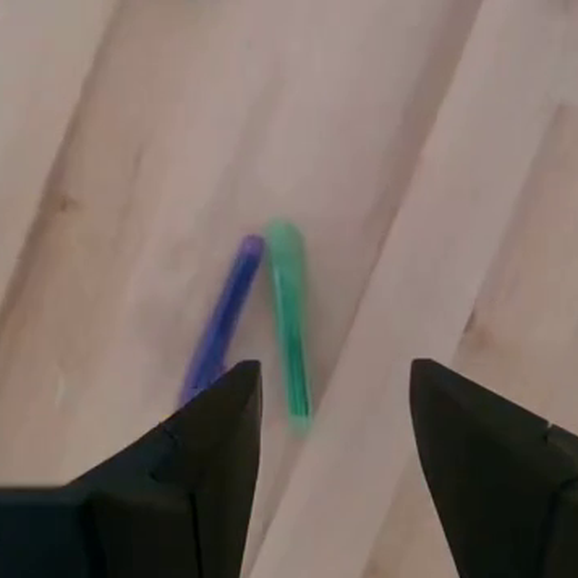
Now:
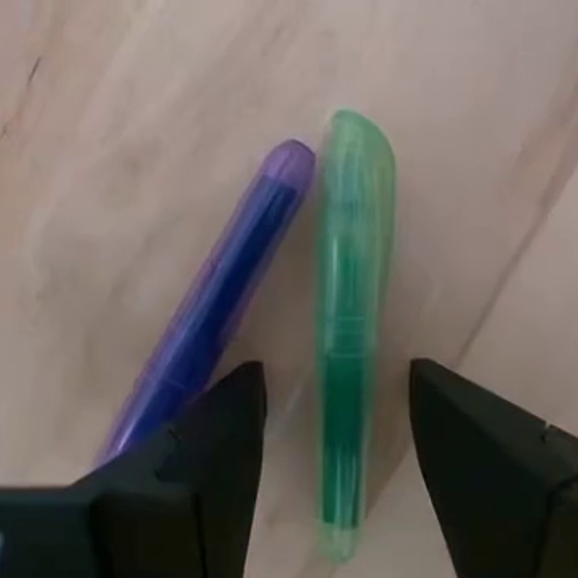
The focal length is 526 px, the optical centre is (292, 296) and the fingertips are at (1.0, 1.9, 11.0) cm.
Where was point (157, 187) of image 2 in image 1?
[189, 262]
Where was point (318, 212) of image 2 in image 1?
[269, 266]
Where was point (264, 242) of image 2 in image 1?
[244, 283]
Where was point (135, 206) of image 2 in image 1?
[180, 273]
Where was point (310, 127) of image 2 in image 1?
[259, 227]
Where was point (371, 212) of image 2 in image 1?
[293, 262]
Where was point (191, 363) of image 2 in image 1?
[218, 346]
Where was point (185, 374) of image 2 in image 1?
[213, 356]
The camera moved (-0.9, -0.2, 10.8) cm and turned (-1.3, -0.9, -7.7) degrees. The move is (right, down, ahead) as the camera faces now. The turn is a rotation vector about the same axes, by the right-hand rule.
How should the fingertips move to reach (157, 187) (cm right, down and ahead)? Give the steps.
Same point in image 1: (189, 262)
Lens distortion: small
Without the rotation = (189, 262) rotated by (1.3, 0.9, 7.7) degrees = (204, 237)
Shift in y = 237 − 187 = 50 px
Pixels from centre = 237 − 296 = -59 px
Depth = (focal length × move down − pixels from centre × move ahead) ÷ shift = (526 × (-0.2) − (-59) × 10.8) ÷ 50 = (-105.2 − (-637.2)) ÷ 50 = 532 ÷ 50 = 10.6 cm
Right of the camera = (x − centre x) × depth ÷ focal length = (157 − 292) × 10.6 ÷ 526 = -2.7 cm
Down from the camera = (y − centre y) × depth ÷ focal length = (187 − 296) × 10.6 ÷ 526 = -2.2 cm
Offset = (right, down, depth) − fingertips = (-2.7, -2.2, 10.6) − (1.0, 1.9, 11.0) = (-3.7, -4.1, -0.4) cm
Would closing now pinch that exact spot? no
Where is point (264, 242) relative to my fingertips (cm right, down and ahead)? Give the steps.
Same point in image 1: (244, 283)
Lens distortion: small
Without the rotation = (244, 283) rotated by (1.3, 0.9, 7.7) degrees = (255, 265)
Shift in y = 265 − 242 = 23 px
Pixels from centre = 265 − 296 = -31 px
Depth = (focal length × move down − pixels from centre × move ahead) ÷ shift = (526 × (-0.2) − (-31) × 10.8) ÷ 23 = (-105.2 − (-334.8)) ÷ 23 = 229.6 ÷ 23 = 10.0 cm
Right of the camera = (x − centre x) × depth ÷ focal length = (264 − 292) × 10.0 ÷ 526 = -0.5 cm
Down from the camera = (y − centre y) × depth ÷ focal length = (242 − 296) × 10.0 ÷ 526 = -1.0 cm
Offset = (right, down, depth) − fingertips = (-0.5, -1.0, 10.0) − (1.0, 1.9, 11.0) = (-1.5, -2.9, -1.0) cm
Would closing now pinch that exact spot? no
